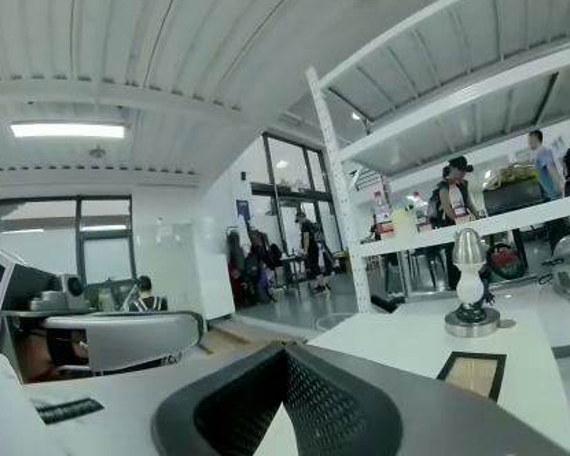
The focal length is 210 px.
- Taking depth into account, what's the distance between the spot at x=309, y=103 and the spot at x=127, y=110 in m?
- Roughly 4.27 m
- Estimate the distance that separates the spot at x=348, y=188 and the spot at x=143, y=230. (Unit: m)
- Roughly 2.96 m
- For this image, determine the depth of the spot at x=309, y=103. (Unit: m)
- Roughly 4.85 m
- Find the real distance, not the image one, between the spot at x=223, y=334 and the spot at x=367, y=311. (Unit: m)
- Roughly 2.44 m
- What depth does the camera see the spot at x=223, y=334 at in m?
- Roughly 2.59 m
